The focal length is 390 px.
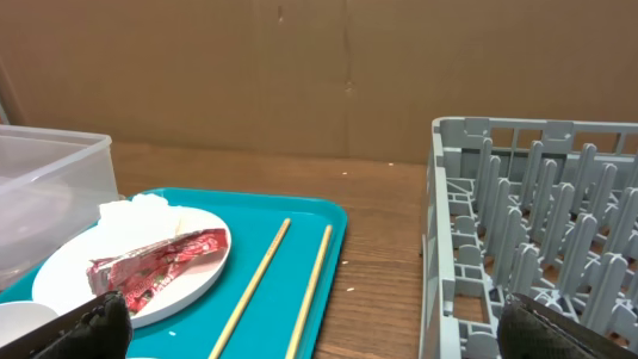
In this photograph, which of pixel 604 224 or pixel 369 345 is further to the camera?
pixel 604 224

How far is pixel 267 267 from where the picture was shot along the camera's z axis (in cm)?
39.6

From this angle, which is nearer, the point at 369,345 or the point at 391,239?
the point at 369,345

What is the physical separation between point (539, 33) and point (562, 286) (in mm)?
330

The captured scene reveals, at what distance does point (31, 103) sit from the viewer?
2.687ft

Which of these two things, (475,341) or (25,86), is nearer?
(475,341)

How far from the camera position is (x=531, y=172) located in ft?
1.516

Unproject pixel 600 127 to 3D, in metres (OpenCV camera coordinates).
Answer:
(0.318, -0.059, 0.437)

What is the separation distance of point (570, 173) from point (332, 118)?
0.334 metres

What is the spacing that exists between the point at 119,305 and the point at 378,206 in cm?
43.1

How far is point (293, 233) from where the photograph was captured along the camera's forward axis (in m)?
0.450

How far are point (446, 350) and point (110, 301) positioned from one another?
0.503ft

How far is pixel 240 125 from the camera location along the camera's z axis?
0.681 metres

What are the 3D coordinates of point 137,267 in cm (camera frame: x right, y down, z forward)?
(-16.4, 8.0, 34.8)

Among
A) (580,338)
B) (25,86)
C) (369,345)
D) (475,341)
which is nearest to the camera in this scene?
(580,338)

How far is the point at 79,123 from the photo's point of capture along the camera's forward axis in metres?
0.800

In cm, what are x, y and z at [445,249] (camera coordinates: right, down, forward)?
(8.1, 4.5, 25.0)

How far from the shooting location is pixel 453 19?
0.511 m

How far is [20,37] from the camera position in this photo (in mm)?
748

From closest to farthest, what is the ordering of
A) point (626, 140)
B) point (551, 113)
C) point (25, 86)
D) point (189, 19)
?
point (626, 140) → point (551, 113) → point (189, 19) → point (25, 86)

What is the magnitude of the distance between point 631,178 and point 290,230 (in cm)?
35.7

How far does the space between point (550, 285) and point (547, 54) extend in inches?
12.33

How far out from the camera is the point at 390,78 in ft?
1.862
